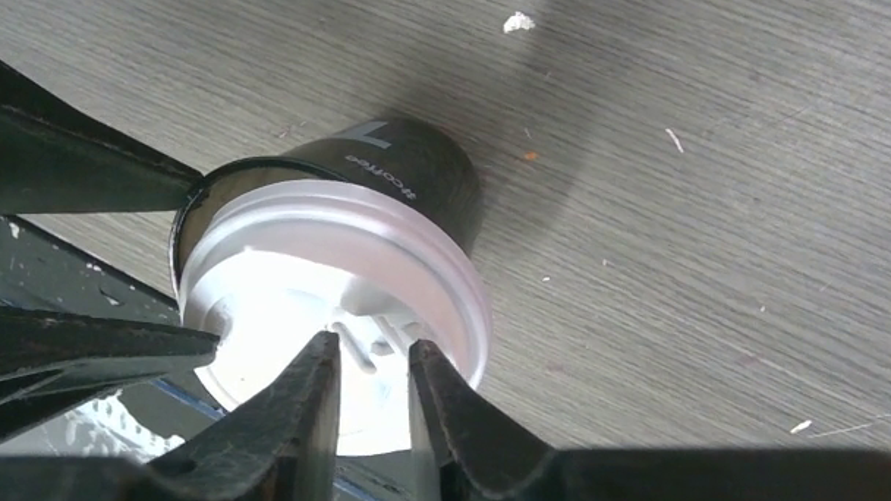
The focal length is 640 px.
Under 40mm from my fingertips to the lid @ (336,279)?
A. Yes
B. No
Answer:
A
